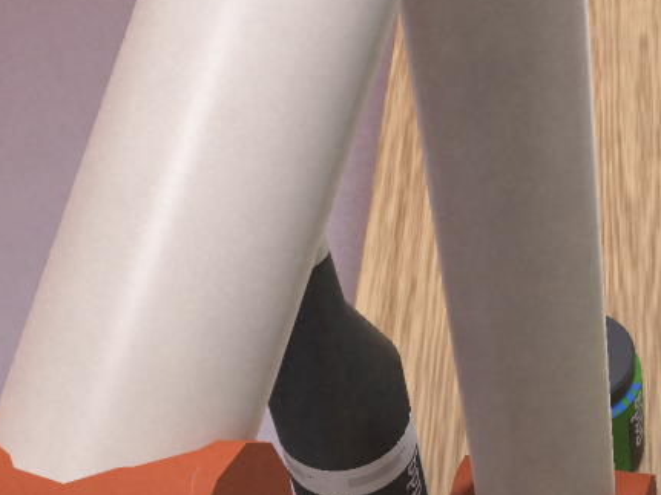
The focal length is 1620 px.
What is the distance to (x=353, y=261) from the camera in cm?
226.9

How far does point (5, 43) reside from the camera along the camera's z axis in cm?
275.7

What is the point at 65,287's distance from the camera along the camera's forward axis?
1.496ft

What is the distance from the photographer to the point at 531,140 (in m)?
0.63

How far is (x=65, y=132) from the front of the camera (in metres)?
2.57

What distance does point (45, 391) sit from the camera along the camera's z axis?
0.45 metres

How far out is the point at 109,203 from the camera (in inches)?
17.85

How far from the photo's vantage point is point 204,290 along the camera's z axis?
1.468ft
